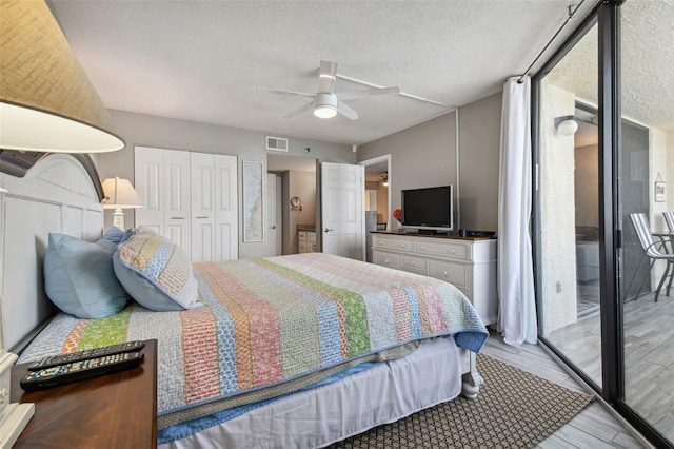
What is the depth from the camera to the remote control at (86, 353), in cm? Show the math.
Opposite edges: (28, 366), (145, 344)
True size across the view ≈ 33.0 cm
Size in the image = √((145 − 28)² + (366 − 344)²) = 119 px
Focal length ≈ 310 px
Distance from the camera = focal length × true size ÷ size in the image = 310 × 33.0 ÷ 119 = 86.0 cm
